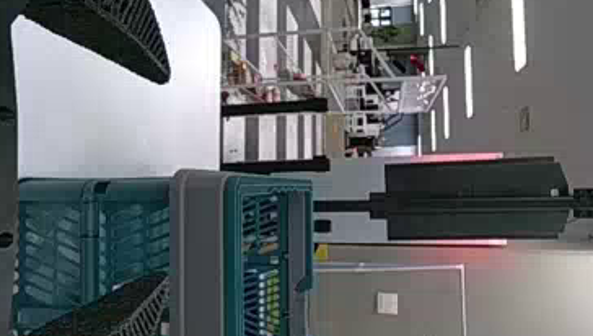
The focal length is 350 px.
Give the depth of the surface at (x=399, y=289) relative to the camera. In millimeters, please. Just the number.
2147

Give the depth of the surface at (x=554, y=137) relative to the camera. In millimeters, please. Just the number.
3043

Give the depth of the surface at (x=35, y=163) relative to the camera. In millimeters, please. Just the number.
409

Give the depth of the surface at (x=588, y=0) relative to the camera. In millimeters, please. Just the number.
2790

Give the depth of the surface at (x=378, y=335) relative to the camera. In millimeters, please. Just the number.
2149

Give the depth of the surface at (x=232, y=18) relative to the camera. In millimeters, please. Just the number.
2885

